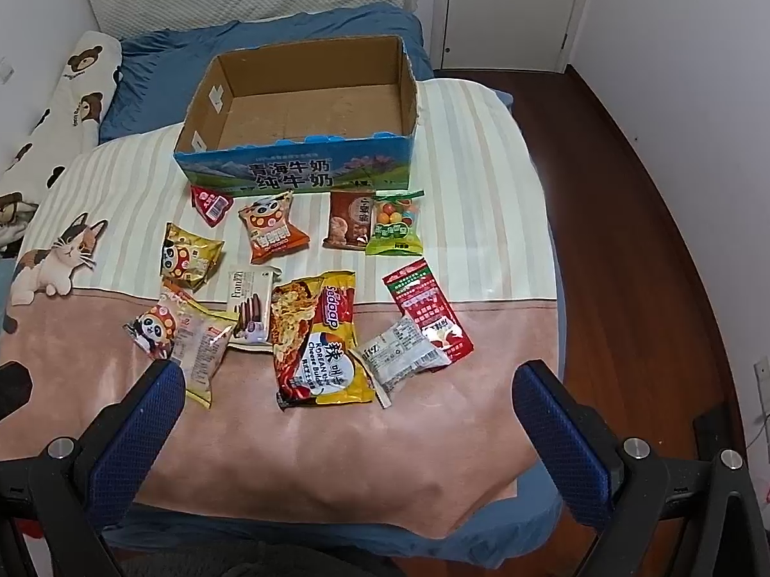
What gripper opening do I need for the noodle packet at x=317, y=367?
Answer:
Maybe 0.107 m.
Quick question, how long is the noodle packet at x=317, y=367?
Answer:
It's about 0.171 m long.
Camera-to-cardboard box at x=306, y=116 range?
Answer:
It's roughly 0.699 m from the lens.
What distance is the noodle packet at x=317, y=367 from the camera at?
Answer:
Looks like 0.476 m.
